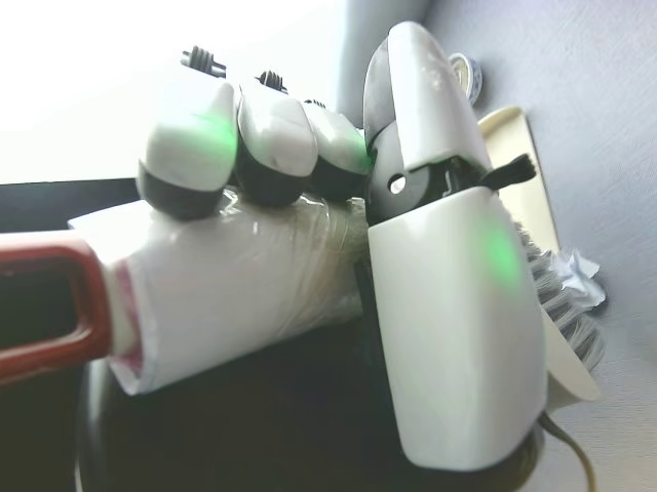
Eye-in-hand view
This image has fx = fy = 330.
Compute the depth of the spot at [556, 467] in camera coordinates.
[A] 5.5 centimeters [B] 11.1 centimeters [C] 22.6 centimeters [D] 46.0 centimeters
[C] 22.6 centimeters
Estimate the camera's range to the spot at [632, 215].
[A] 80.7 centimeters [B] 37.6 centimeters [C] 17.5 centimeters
[C] 17.5 centimeters
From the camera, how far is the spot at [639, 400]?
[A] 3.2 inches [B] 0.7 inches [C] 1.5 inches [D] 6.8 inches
[D] 6.8 inches
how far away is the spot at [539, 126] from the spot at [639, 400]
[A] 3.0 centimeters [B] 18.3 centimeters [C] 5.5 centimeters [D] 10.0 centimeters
[B] 18.3 centimeters
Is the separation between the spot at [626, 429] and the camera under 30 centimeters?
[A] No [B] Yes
[B] Yes
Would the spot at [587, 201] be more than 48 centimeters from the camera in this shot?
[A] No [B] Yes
[A] No
